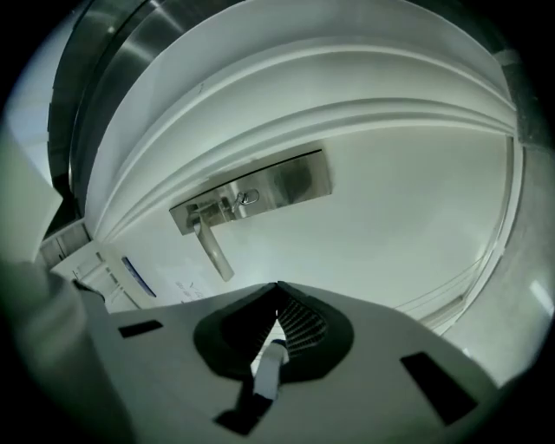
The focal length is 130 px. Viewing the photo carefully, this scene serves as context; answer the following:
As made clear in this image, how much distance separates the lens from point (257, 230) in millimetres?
238

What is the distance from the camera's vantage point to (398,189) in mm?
167

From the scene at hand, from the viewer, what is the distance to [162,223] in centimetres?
27.5

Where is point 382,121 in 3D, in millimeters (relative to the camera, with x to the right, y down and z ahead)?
(129, -122, 111)

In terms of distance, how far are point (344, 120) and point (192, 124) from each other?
18.6 centimetres

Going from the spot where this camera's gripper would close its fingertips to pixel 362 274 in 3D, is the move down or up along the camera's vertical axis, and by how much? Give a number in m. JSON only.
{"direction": "down", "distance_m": 0.067}

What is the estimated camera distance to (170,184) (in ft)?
0.606

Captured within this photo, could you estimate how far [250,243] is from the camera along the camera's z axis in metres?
0.254

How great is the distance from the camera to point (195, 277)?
0.349 meters

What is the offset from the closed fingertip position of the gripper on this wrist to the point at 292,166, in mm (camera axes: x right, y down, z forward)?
(28, -128, 68)

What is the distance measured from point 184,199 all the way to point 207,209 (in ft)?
0.214

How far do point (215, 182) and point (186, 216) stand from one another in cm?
11.3

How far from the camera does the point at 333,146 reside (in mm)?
160

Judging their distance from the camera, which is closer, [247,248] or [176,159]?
[176,159]

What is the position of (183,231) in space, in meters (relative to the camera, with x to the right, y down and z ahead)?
(-0.224, 0.027, 0.270)

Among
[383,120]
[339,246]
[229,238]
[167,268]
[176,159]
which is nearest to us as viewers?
[383,120]

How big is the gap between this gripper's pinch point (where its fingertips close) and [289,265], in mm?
167

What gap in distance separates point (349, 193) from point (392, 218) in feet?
0.333

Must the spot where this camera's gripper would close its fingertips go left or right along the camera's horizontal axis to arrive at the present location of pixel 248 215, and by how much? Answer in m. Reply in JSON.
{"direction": "left", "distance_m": 0.043}

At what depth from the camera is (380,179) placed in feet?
0.551

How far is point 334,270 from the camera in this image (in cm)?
25.5

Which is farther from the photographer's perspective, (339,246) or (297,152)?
(339,246)

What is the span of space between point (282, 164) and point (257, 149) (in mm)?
42

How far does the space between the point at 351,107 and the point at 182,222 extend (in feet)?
1.168

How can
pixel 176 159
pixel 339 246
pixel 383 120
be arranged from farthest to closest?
1. pixel 339 246
2. pixel 176 159
3. pixel 383 120

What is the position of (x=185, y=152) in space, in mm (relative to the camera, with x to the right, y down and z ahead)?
(-131, -97, 150)

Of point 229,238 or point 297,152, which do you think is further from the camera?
point 229,238
